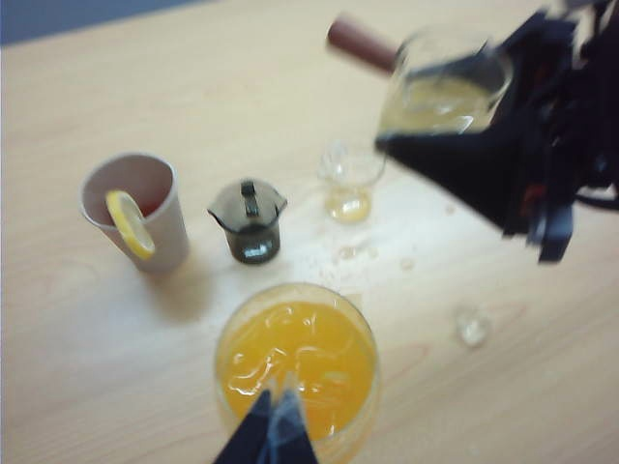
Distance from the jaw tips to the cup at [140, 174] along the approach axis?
0.292 meters

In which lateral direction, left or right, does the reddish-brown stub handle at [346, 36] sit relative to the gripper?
right

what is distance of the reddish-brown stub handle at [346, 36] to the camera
0.247 meters

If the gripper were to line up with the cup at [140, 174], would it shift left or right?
left

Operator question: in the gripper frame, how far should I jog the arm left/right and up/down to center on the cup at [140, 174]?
left by 0.147 meters; down by 0.061 meters

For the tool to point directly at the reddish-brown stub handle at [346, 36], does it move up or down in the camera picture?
up

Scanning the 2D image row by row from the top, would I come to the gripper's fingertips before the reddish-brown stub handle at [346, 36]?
no

